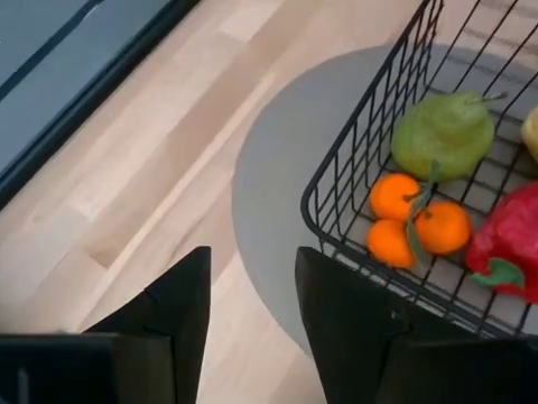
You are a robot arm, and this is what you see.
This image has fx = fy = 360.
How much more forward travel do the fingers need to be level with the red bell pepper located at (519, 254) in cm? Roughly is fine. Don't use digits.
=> Thirteen centimetres.
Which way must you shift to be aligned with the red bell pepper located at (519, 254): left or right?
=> Right.
